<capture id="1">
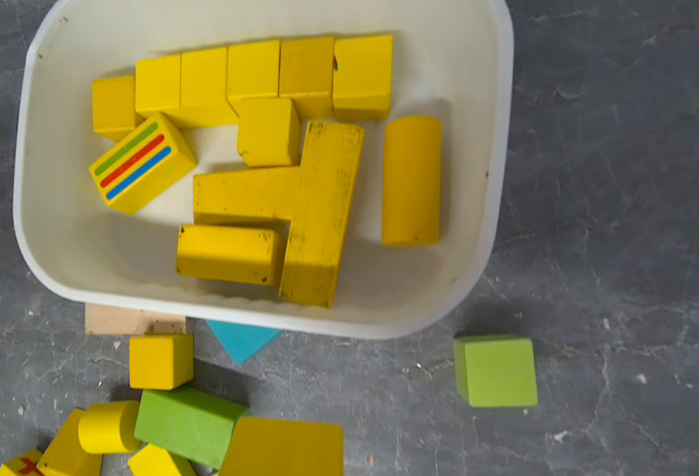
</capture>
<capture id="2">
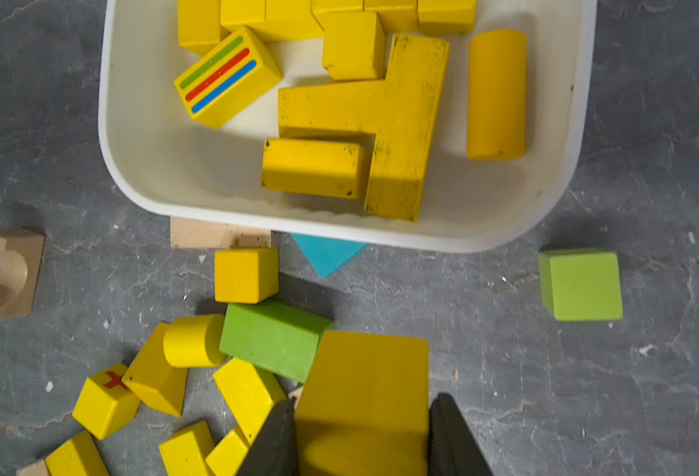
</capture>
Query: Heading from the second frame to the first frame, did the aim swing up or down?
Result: up
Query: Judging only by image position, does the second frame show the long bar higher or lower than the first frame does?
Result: higher
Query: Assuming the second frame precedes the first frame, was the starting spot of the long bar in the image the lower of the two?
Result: no
